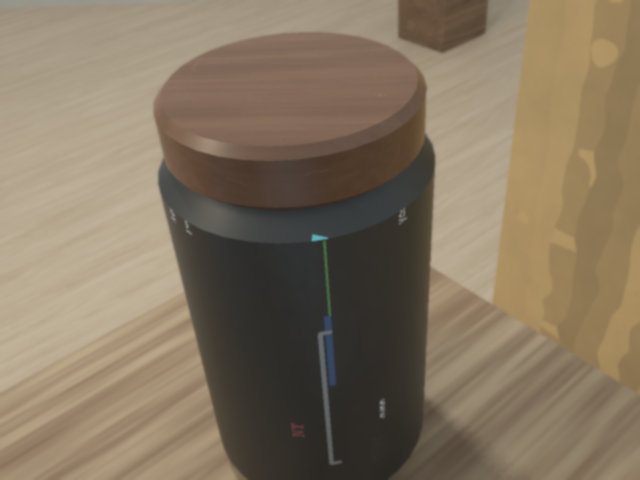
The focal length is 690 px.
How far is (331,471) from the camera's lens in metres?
0.191

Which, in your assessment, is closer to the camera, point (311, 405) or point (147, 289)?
point (311, 405)

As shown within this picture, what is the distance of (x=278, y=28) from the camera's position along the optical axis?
2.980m

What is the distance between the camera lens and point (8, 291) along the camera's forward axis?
5.612ft

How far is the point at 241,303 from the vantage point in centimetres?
15.5

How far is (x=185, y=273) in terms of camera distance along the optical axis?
166 millimetres

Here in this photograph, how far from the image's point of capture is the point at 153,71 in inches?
106.49

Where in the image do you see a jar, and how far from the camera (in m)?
(304, 247), 0.142 m

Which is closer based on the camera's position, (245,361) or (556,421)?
(245,361)

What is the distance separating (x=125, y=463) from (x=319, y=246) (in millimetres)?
123

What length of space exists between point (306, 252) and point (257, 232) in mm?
11

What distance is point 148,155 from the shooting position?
2.194 m

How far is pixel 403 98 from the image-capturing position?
145 mm

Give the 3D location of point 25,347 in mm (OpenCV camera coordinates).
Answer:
(-662, 242, 1554)

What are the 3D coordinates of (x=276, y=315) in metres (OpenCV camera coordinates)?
(-0.010, 0.017, 0.154)

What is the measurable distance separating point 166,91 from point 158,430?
12.5 cm

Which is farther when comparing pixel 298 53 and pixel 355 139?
pixel 298 53

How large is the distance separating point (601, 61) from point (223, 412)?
27.9cm
